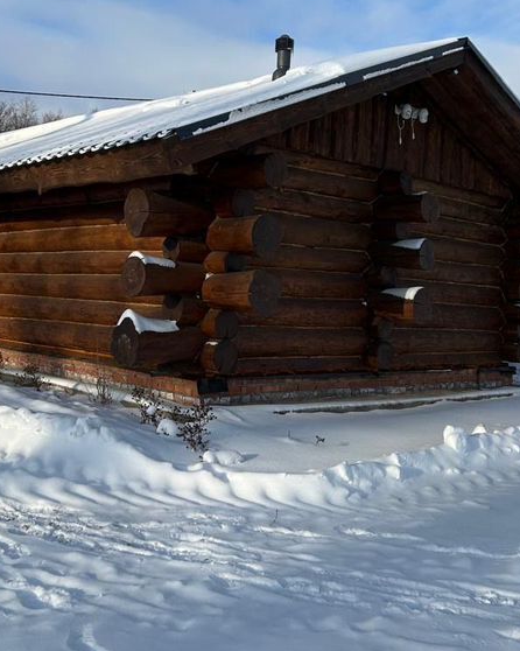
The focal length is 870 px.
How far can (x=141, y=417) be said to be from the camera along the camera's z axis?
7.83 meters

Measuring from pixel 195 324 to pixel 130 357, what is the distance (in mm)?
768

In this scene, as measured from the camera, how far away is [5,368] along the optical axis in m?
10.5

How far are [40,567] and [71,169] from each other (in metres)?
4.29

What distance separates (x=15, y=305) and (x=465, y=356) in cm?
586

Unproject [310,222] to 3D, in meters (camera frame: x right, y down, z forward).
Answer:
(0.53, -1.08, 9.10)

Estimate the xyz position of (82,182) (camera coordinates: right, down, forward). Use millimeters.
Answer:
(-1622, -1302, 7830)

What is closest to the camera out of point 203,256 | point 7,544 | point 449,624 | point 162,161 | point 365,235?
point 449,624

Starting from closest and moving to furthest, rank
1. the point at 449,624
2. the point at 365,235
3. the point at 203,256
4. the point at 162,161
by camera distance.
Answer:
1. the point at 449,624
2. the point at 162,161
3. the point at 203,256
4. the point at 365,235

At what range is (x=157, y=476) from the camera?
6394 millimetres

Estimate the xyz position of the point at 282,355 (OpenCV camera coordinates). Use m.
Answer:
(0.23, 0.30, 9.03)

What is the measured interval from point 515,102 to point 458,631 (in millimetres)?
7571

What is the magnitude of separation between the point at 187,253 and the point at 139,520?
3091 mm

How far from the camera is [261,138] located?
7.56 metres

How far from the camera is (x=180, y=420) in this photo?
768cm

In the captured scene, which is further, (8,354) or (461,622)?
(8,354)

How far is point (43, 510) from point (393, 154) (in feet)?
19.2

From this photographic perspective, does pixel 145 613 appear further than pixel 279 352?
No

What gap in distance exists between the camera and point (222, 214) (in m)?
7.97

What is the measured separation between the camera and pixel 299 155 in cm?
878

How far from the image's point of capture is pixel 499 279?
12128 millimetres

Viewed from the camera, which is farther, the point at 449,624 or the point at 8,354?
the point at 8,354

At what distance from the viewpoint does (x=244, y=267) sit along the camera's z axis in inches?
319
